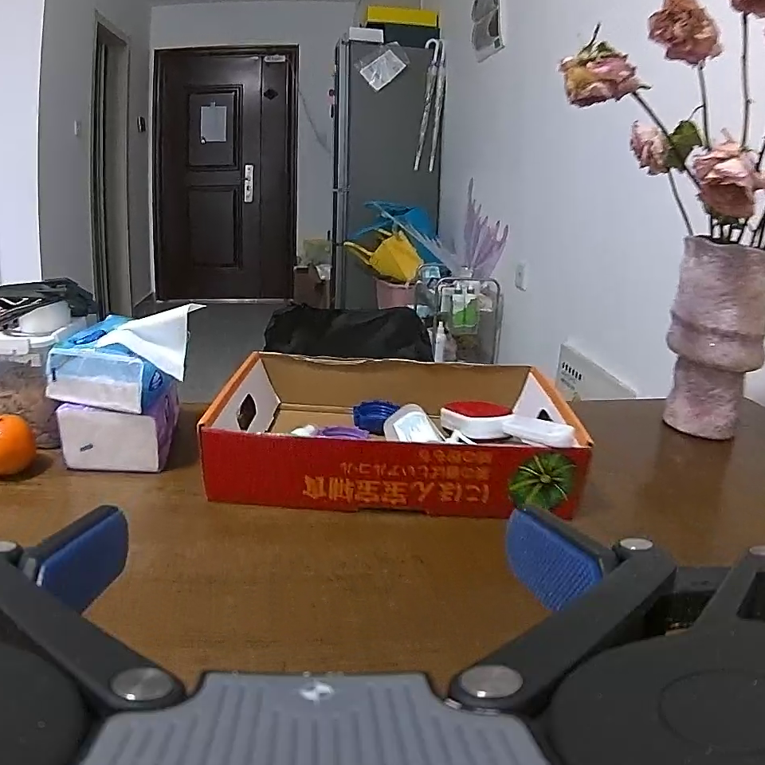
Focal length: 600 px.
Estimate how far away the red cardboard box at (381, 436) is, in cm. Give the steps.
True span ≈ 33.3 cm
Edges: (198, 426), (594, 448)
Span in pixels = √((594 - 198)² + (448 - 426)²) = 397 px
Distance = focal length × true span / span in pixels = 600 × 33.3 / 397 = 50.3 cm
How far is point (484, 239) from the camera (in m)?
2.360
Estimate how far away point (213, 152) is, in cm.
461.7
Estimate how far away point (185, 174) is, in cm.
465.0
